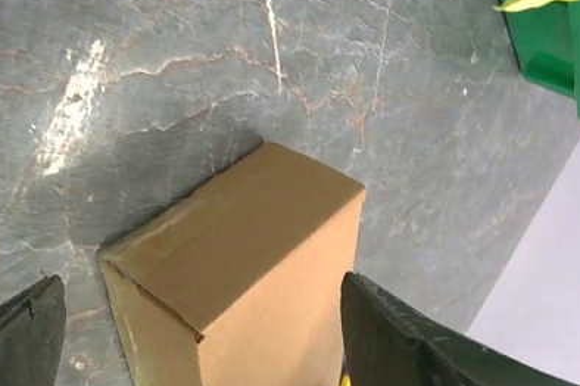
How far ahead, along the approach direction, is the cardboard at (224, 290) from the gripper fingers? Roughly is fine.
23 mm.
How far should the hand move laterally to line up with the cardboard? Roughly is fine.
Right by 7 mm.
